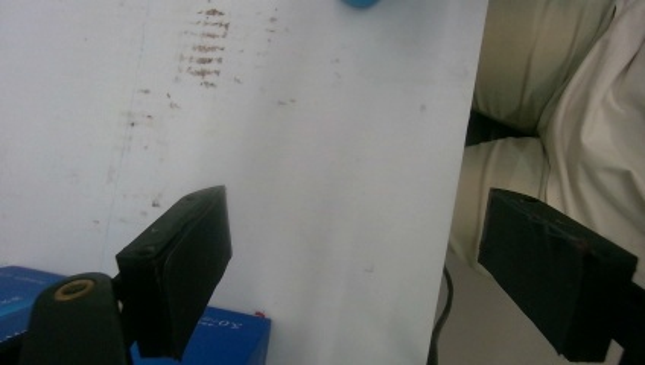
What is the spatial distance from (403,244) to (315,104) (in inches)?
5.71

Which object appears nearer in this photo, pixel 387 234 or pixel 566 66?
pixel 387 234

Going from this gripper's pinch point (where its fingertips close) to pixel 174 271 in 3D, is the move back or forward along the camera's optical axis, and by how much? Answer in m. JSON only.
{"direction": "back", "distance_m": 0.044}

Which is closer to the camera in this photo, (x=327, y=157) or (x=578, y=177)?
(x=327, y=157)

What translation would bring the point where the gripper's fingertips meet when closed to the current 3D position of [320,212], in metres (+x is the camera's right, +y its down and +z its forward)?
(-0.011, 0.019, 0.177)

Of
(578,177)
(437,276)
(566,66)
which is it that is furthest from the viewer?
(566,66)

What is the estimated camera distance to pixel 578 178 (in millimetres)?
346

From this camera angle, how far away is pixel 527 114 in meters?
0.44

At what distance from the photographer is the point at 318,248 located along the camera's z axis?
28.9cm

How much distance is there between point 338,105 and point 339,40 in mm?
60

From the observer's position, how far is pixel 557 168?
0.37 metres

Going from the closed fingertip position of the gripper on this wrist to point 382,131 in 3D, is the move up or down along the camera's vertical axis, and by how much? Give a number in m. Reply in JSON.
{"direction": "up", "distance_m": 0.051}

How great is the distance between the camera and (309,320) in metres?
0.29

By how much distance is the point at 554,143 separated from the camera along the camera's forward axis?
37.5 centimetres

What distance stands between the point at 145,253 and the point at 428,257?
257 millimetres

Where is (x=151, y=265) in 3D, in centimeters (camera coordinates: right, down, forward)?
(-3.3, 1.6, 6.3)

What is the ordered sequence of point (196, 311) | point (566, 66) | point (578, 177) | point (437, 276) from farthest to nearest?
1. point (566, 66)
2. point (578, 177)
3. point (437, 276)
4. point (196, 311)

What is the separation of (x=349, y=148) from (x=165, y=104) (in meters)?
0.17

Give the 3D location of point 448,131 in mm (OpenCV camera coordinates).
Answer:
(111, -44, 286)

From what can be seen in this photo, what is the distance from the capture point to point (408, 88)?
0.951 feet

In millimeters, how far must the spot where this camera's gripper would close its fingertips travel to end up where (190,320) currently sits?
60

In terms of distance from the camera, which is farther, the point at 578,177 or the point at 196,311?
the point at 578,177

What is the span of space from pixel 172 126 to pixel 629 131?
44.3 cm

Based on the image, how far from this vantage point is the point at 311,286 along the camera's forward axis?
0.29m

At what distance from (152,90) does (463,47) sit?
28.4 centimetres

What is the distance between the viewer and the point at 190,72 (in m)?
0.30

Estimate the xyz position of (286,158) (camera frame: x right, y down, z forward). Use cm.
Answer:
(-3.0, -2.1, 29.4)
